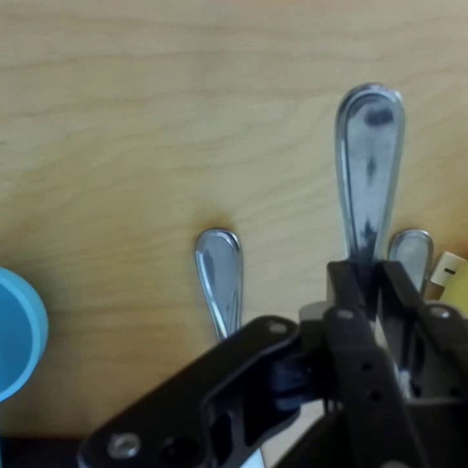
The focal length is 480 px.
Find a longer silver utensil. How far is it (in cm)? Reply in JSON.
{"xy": [219, 259], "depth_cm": 25.9}
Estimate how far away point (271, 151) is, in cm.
25.4
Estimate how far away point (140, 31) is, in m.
0.24
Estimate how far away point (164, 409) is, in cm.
9.2
